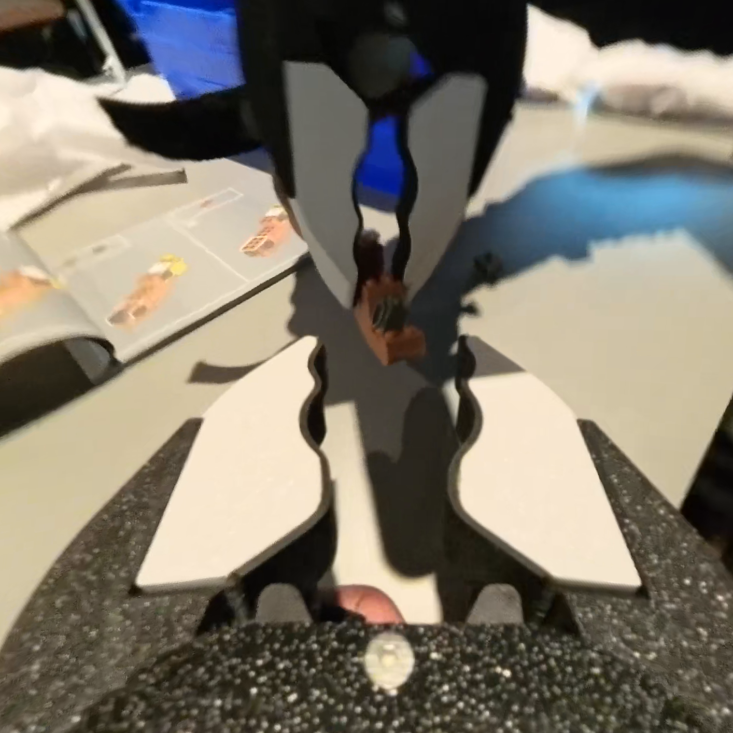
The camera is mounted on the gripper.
[request] How far is the spot at x=497, y=42 from where the picture was taken? No need to be exact. Don't use digits.
[reply] fourteen centimetres
[request] Work out how far the spot at x=681, y=71 is from the camera's viewpoint. No need to be exact. Don't use digits.
[reply] thirty-nine centimetres
[request] Depth of the spot at x=527, y=206 from the viewer? No need to be exact. Don't use digits.
[reply] thirty-three centimetres
[request] What's the distance between the spot at x=61, y=138 and the spot at x=561, y=605? No need to be exact. Don't use digits.
[reply] forty-five centimetres
[request] Quick one: the spot at x=547, y=88 or the spot at x=515, y=571, which is farther out from the camera?
[reply] the spot at x=547, y=88
